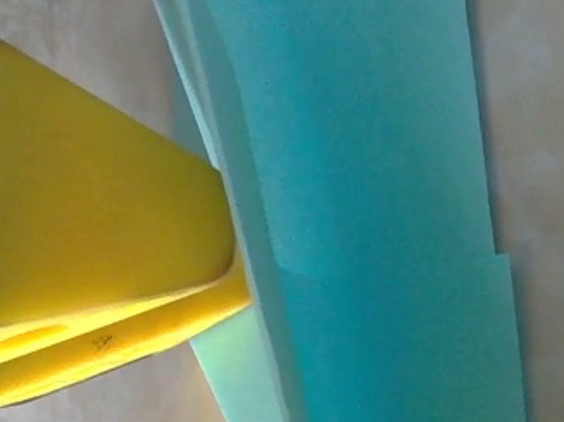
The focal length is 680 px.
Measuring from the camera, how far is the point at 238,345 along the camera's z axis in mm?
136

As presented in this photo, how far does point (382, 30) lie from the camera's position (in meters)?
0.10

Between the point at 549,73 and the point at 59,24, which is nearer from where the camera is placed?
the point at 549,73

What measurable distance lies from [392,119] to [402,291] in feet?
0.08

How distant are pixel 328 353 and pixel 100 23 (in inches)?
6.23

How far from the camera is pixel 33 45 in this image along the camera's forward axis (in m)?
0.30

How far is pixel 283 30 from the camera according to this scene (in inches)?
4.87

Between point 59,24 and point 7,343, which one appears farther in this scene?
point 59,24

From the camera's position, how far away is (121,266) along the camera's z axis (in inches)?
3.32

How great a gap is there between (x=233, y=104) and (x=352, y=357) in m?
0.05

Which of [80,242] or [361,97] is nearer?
[80,242]

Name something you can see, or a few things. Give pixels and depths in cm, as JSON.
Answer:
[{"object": "paper", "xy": [354, 148], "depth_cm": 10.7}]

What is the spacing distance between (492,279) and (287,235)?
0.135 feet

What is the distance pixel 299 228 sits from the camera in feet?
0.38

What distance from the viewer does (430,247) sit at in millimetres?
94

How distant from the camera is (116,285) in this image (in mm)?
84

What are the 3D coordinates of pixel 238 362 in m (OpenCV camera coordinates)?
(-0.009, 0.031, 0.136)

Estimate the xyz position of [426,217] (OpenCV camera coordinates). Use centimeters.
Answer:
(2.0, 0.1, 9.5)
